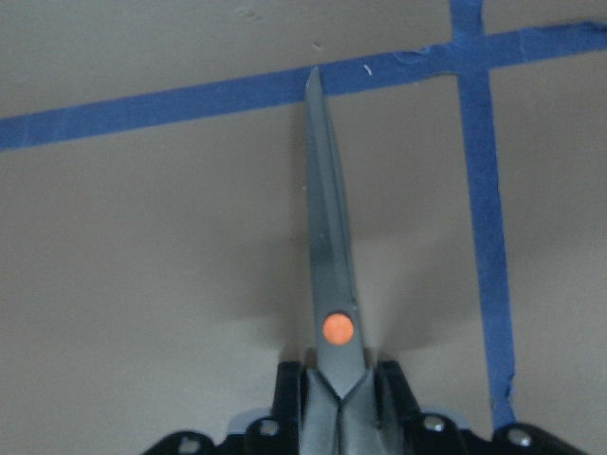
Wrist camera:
Check whether the distance from the camera to the scissors at (333, 265) exceeds 30 centimetres.
No.

From where this photo was taken, how far away is the spot at pixel (358, 21)? A rough figure will do.
Approx. 13 centimetres.

How much distance separates the camera from the spot at pixel (278, 234)? A rough figure will do.
Approx. 15 centimetres.

Checking: how far is the spot at pixel (160, 418) from my camera right now? A rough figure will do.
Approx. 16 centimetres.

What distance separates the spot at pixel (23, 62) from the camera? A rough figure will do.
Approx. 14 centimetres.

